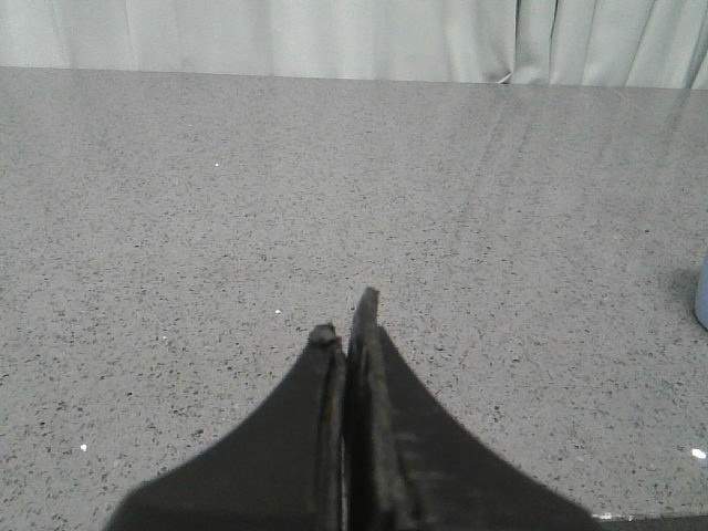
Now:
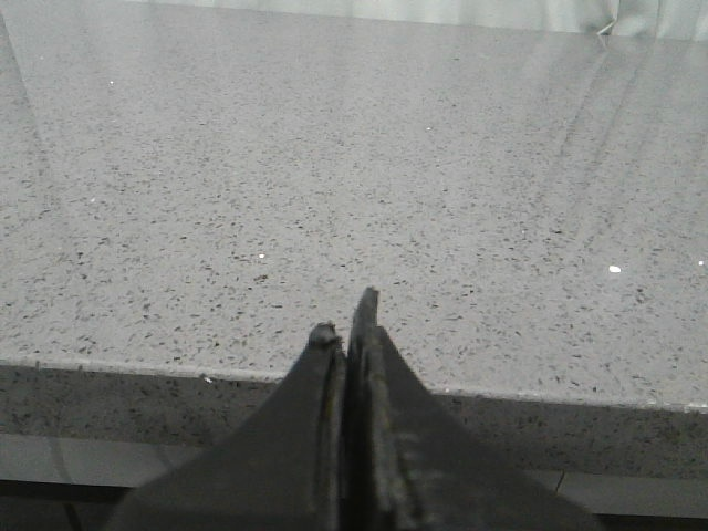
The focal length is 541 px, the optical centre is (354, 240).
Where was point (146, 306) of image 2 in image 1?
[104, 477]
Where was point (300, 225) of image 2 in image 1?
[229, 366]
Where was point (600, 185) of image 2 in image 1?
[479, 288]
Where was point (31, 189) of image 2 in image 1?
out of view
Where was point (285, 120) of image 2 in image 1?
[214, 231]
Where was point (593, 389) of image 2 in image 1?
hidden
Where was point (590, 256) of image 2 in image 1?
[463, 373]
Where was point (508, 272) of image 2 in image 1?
hidden
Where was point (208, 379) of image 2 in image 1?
out of view
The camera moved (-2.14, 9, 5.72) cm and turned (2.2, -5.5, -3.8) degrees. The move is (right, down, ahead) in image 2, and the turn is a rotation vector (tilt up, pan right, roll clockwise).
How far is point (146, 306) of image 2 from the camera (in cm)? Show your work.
Same point in image 1: (104, 477)
Lens distortion: small
Corrected for the turn = (104, 477) rotated by (-2.2, 5.5, 3.8) degrees = (146, 477)
Parallax in y = 477 - 306 = 171 px
Pixels from centre = 477 - 240 = 237 px
Depth = (focal length · move down - pixels from centre · move ahead) / parallax = (541 · 9 - 237 · 5.72) / 171 = (4869 - 1355.64) / 171 = 3513.36 / 171 = 20.5 cm
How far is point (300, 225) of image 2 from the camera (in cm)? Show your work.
Same point in image 1: (229, 366)
Lens distortion: small
Corrected for the turn = (229, 366) rotated by (-2.2, 5.5, 3.8) degrees = (273, 379)
Parallax in y = 379 - 225 = 154 px
Pixels from centre = 379 - 240 = 139 px
Depth = (focal length · move down - pixels from centre · move ahead) / parallax = (541 · 9 - 139 · 5.72) / 154 = (4869 - 795.08) / 154 = 4073.92 / 154 = 26.5 cm
